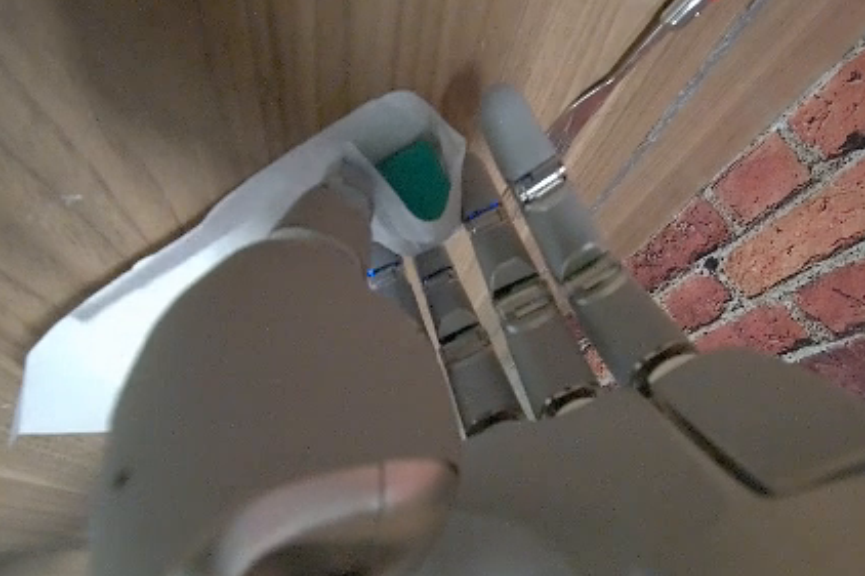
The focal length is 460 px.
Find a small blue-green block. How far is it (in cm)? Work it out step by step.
Position in the image: (415, 177)
Endpoints: (398, 195), (444, 167)
Span in pixels = sqrt((444 - 398)^2 + (195 - 167)^2) = 54 px
Real span: about 1.5 cm
Depth = focal length * real span / span in pixels = 460 * 1.5 / 54 = 12.8 cm
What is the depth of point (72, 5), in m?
0.07
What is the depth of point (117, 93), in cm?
8.8
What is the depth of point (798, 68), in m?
0.35
